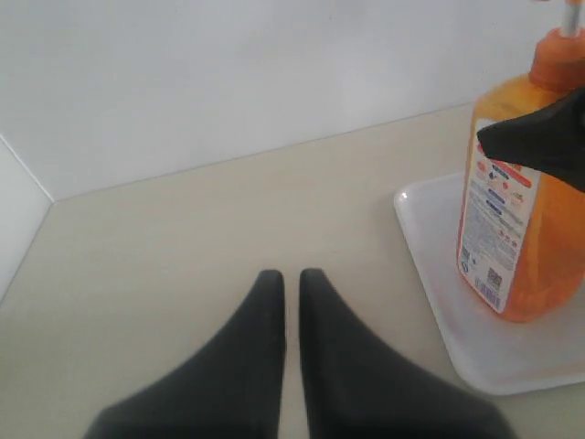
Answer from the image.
The range from the camera to the bottle located at (520, 239) is 34 cm.
As the crow flies, the tray located at (457, 311) to the bottle located at (520, 239) is 12 cm.
Along the camera's viewing axis, the tray located at (457, 311) is 43 cm out.
